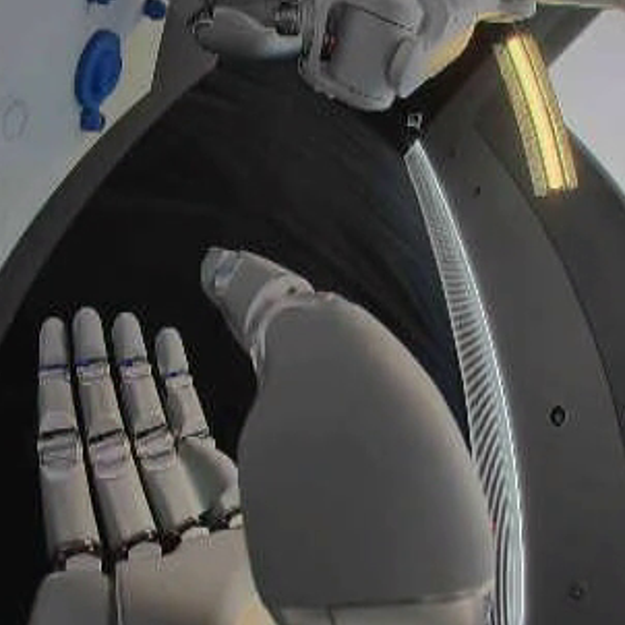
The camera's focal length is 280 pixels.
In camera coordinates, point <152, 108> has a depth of 37 centimeters.
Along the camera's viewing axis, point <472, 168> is 218 centimeters out.
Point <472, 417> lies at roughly 137 centimeters from the camera.
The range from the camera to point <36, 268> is 20 centimeters.
